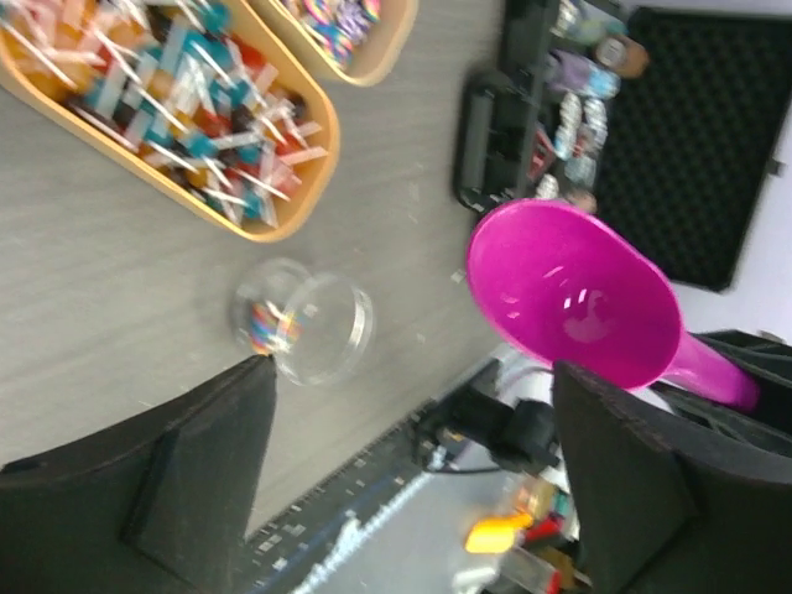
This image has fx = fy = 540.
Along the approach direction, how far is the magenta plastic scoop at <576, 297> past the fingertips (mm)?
75 millimeters
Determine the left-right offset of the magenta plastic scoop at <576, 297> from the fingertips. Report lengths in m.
Right by 0.07 meters
